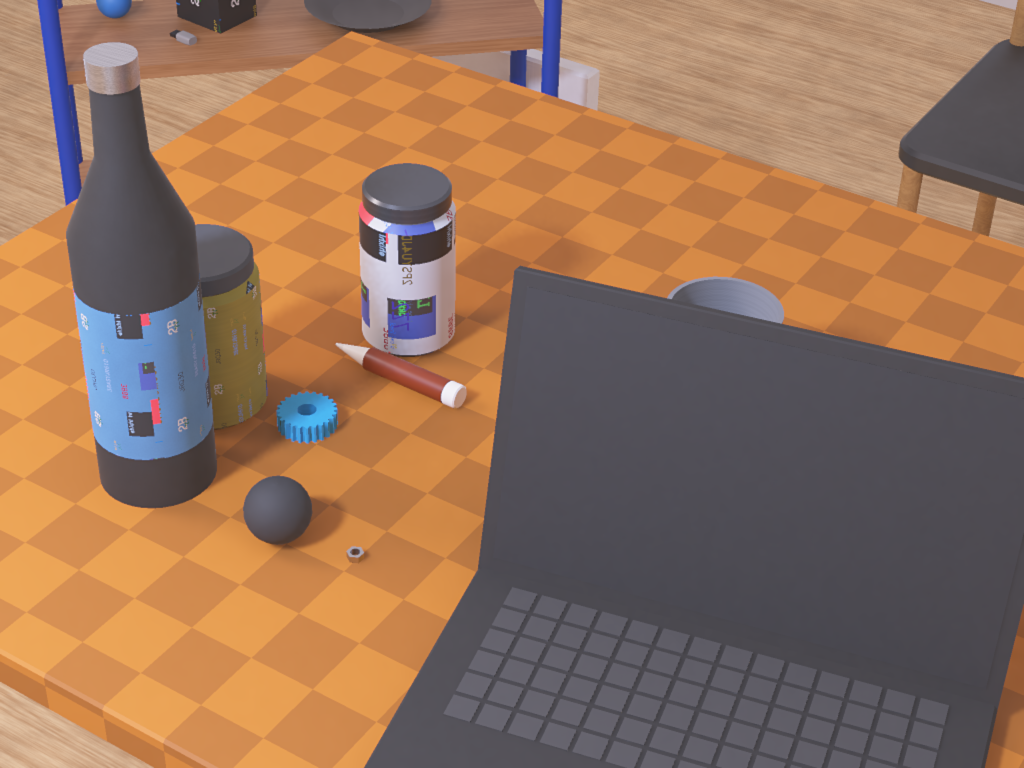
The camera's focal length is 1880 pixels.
**Question:** In terms of distance to the camera, which is greater: point (39, 104) or the laptop at (727, 550)?
**Answer:** point (39, 104)

**Question:** I want to know how far the marker at (407, 375) is from the ball at (277, 510). [cm] A rough figure will do.
**Answer:** roughly 19 cm

**Question:** What's the distance to the bottle at (139, 303) from the camera position? [cm] A rough figure will do.
**Answer:** roughly 111 cm

**Question:** Tell me the distance from the viewpoint to the marker at (407, 375). [cm] A rough figure will do.
**Answer:** roughly 130 cm

